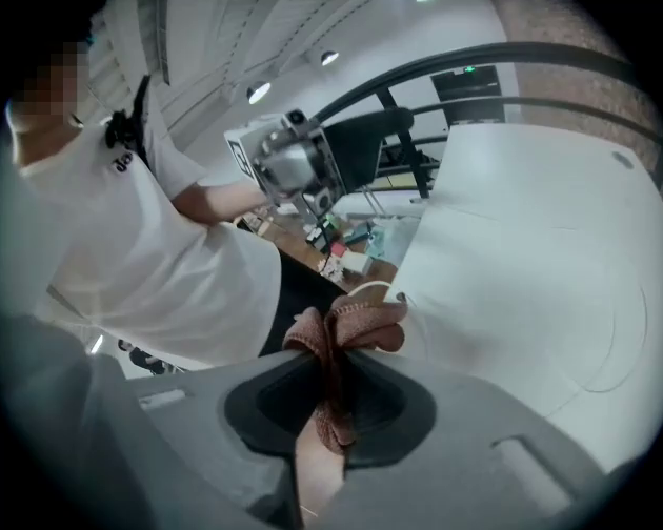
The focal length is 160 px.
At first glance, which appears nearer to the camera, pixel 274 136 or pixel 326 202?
pixel 274 136

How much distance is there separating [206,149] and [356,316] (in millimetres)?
3941

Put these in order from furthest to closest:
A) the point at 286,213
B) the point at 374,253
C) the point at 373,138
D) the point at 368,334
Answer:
the point at 286,213 > the point at 374,253 > the point at 373,138 > the point at 368,334

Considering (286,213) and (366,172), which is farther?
(286,213)

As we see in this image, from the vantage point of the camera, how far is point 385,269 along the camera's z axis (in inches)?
44.42

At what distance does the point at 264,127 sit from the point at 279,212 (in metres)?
3.227

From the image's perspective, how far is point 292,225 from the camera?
2.428 m

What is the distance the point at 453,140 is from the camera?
0.303 metres

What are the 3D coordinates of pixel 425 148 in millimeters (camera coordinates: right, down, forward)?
(1403, -1760, 1867)

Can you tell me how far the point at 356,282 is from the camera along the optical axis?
121.7cm

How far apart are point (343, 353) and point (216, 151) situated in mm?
3878

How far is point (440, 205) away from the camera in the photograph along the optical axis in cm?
25.5

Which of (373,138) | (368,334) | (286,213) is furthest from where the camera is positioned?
(286,213)

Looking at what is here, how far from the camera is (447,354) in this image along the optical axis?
0.157 m

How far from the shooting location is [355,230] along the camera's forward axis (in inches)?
55.99

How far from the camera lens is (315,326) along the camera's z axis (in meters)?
0.105

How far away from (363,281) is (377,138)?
109.8cm

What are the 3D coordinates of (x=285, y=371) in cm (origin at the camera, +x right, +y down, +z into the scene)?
(-2.3, 5.2, 6.8)

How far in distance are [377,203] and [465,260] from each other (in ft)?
3.061

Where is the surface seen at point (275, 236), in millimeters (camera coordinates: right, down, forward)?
(-945, -487, 2577)

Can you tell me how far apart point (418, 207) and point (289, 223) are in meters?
2.024

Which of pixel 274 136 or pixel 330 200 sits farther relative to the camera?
pixel 330 200

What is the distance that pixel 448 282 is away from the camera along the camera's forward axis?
0.643 feet
